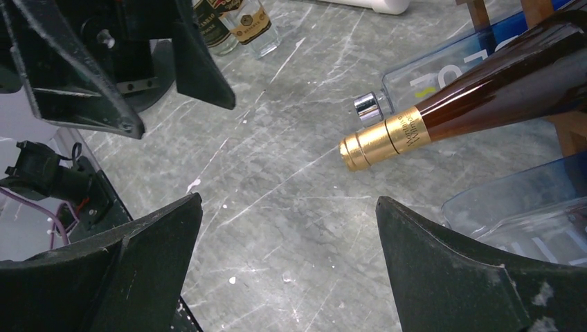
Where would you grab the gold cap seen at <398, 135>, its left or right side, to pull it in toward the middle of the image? Left.
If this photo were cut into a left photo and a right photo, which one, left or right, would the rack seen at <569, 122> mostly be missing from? Left.
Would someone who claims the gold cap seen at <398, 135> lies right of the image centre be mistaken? No.
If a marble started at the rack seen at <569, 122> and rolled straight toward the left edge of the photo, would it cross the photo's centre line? Yes.
